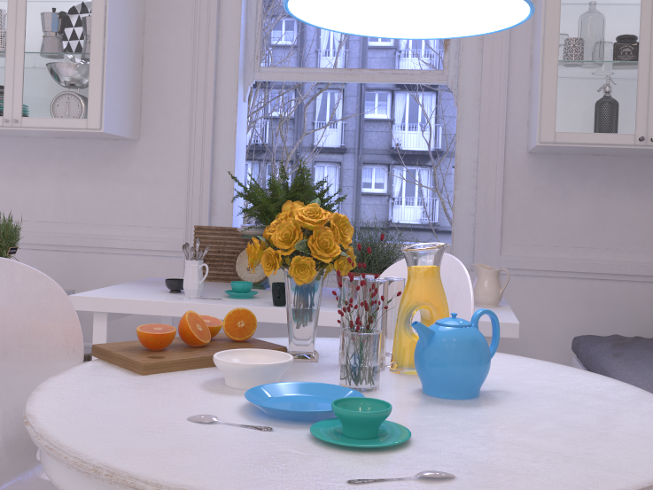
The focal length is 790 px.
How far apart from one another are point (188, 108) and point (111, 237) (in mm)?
713

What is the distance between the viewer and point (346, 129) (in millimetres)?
6915

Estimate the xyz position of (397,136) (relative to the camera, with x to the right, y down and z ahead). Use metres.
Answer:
(0.62, -0.95, 6.84)

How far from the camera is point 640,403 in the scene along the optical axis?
1.42m

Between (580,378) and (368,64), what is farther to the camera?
(368,64)

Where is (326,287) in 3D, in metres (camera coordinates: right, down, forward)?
(0.00, 0.18, 3.32)

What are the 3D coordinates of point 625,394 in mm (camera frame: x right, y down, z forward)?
(567, 283, 1489)

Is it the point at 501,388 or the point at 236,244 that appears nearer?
the point at 501,388

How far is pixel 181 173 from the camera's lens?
3693 mm

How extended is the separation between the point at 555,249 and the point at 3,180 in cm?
262

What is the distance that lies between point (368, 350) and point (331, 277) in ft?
7.12

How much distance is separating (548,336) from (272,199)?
1.38 m

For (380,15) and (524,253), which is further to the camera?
(524,253)

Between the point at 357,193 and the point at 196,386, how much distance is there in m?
5.57

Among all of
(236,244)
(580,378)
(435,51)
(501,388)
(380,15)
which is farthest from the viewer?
(435,51)

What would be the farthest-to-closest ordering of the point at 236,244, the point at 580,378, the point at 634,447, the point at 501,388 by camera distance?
1. the point at 236,244
2. the point at 580,378
3. the point at 501,388
4. the point at 634,447

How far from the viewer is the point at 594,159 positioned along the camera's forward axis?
3.39m

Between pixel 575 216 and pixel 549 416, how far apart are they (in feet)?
7.44

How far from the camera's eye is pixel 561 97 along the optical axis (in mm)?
3024

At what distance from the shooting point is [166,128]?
12.1 ft

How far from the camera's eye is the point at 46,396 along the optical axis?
1.31 m

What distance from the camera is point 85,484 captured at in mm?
1053

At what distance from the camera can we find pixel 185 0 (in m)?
3.66
